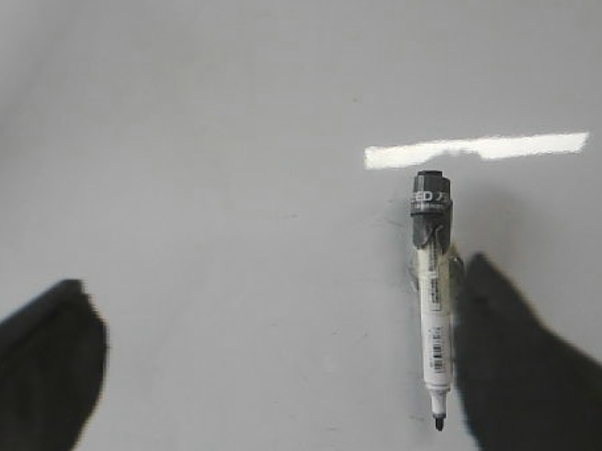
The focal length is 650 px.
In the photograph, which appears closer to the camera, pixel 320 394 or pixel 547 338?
pixel 547 338

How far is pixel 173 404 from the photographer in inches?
14.91

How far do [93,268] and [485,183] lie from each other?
0.230m

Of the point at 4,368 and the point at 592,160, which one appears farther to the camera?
the point at 592,160

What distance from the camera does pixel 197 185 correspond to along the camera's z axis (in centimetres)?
37.4

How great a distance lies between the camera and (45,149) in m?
0.378

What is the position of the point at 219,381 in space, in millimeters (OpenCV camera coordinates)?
(-47, 89, 377)

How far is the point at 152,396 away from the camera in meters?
0.379

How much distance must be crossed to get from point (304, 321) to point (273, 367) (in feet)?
0.103

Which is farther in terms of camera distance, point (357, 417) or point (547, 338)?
point (357, 417)

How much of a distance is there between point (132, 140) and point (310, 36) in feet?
0.396

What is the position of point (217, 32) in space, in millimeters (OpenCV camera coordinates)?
(-49, -113, 371)

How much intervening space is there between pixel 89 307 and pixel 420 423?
0.296m

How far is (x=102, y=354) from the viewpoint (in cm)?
11.5

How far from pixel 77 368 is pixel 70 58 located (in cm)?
31.2

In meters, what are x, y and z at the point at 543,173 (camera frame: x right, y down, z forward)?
(0.134, -0.029, 0.365)

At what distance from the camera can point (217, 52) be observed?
0.372 meters

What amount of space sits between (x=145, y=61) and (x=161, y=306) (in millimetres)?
144

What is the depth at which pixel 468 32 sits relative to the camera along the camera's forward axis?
0.364 meters

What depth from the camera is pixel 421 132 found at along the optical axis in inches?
14.47

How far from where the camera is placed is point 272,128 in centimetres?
37.1
